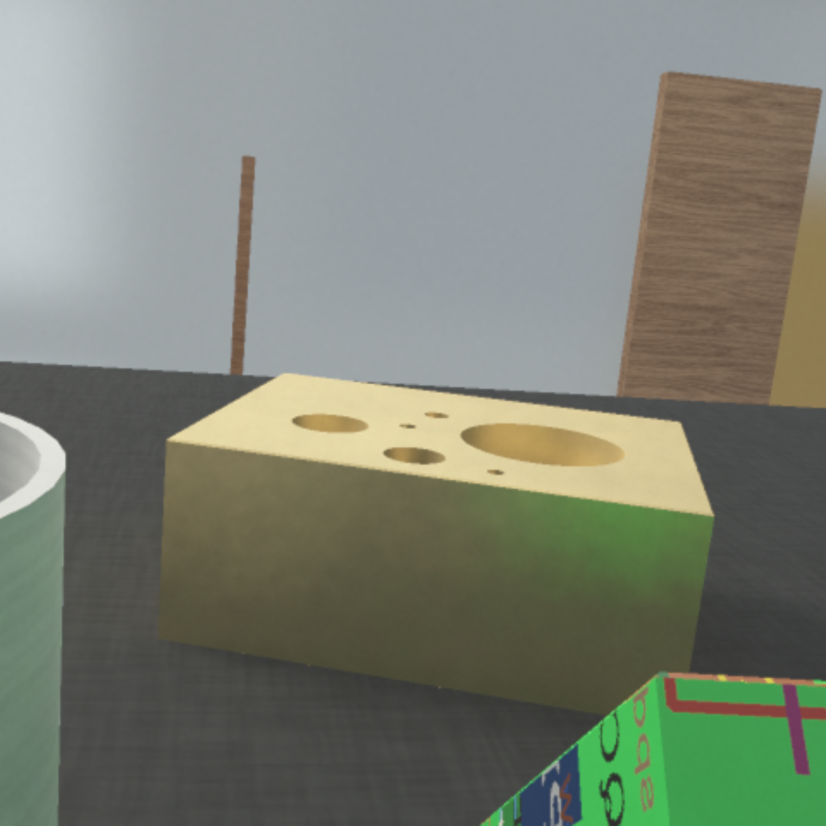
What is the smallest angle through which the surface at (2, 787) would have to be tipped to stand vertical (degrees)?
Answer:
0°
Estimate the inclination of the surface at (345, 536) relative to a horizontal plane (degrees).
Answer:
90°
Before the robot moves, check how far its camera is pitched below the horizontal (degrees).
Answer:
13°
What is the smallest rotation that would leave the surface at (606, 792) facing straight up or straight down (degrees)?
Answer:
90°
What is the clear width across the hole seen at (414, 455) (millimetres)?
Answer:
16 millimetres
